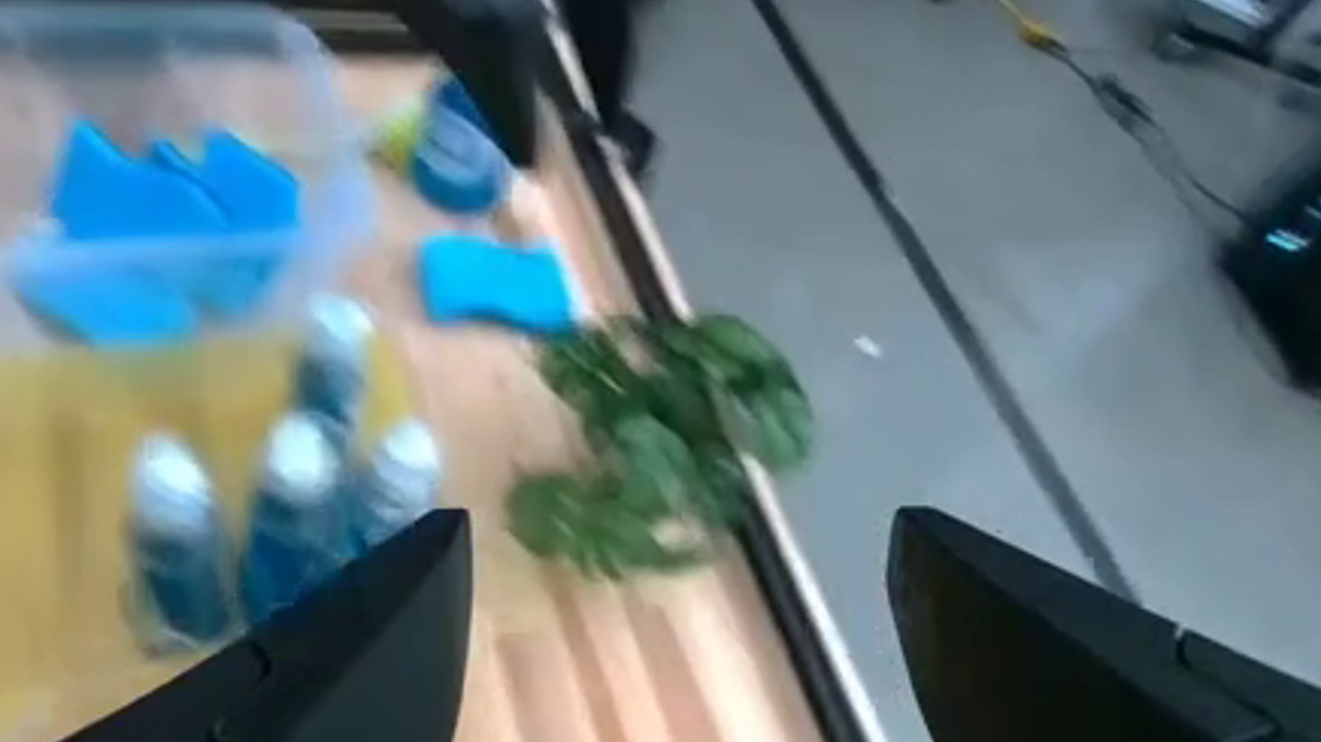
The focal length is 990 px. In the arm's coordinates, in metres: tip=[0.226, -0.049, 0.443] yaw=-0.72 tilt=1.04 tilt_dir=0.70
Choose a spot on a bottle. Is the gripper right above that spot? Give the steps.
Bottle: pixel (298, 464)
Spot straight below the gripper: below the image
Error right in the image ≈ -0.073 m
Error up in the image ≈ 0.178 m
Image right, in the arm's axes = (cos(yaw), sin(yaw)) = (cos(-0.72), sin(-0.72)) = (0.752, -0.659)
Image up, in the arm's axes = (-sin(yaw), cos(yaw)) = (0.659, 0.752)
Move = error right · image right + error up · image up = -0.073 · (0.752, -0.659) + 0.178 · (0.659, 0.752) = (0.062, 0.182) m
Target = tip + move = (0.226, -0.049) + (0.062, 0.182) = (0.288, 0.133) m
Distance to move = √(0.062² + 0.182²) = 0.192 m
Lined up (within 0.02 m)? 0.192 ≥ 0.02, so no
